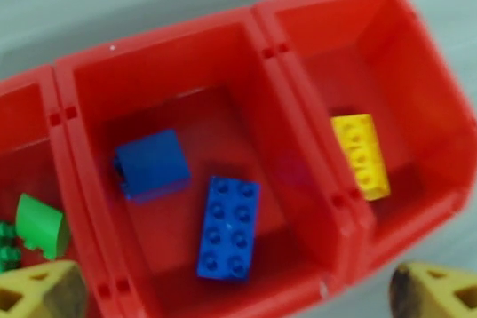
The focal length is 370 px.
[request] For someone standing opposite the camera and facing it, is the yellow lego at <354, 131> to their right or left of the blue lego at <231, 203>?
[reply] left
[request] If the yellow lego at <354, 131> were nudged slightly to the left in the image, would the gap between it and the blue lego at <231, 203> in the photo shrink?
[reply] yes
